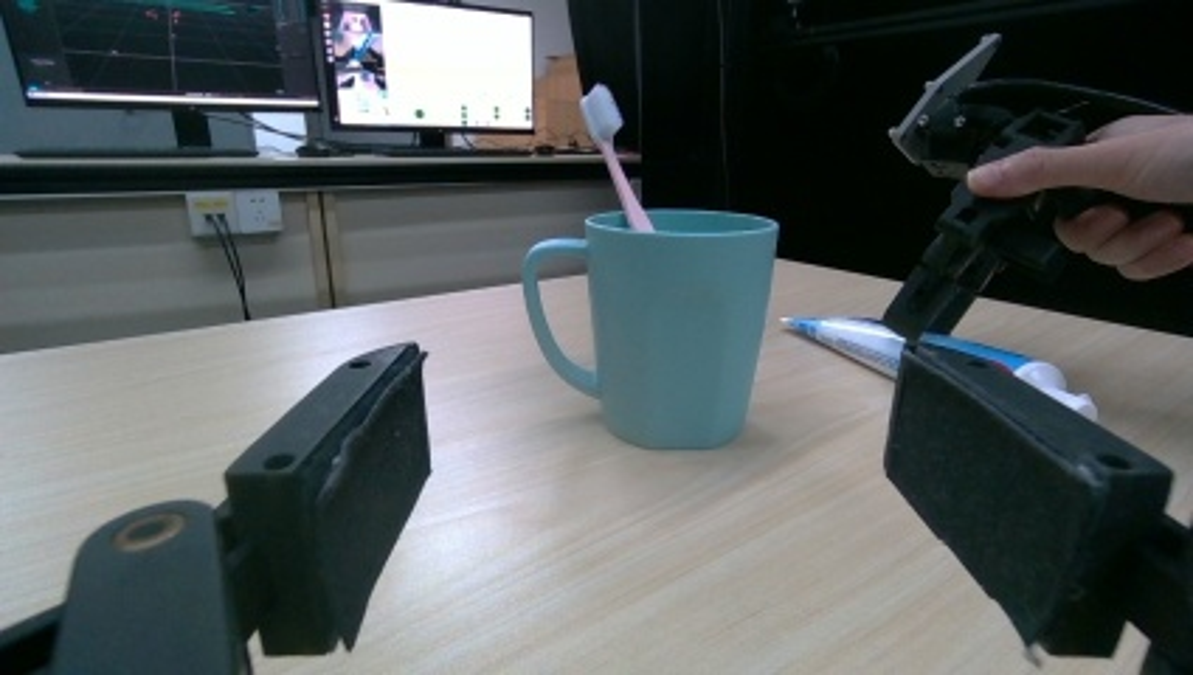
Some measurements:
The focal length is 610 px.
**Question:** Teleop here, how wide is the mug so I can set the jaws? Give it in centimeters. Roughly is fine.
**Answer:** 11 centimetres

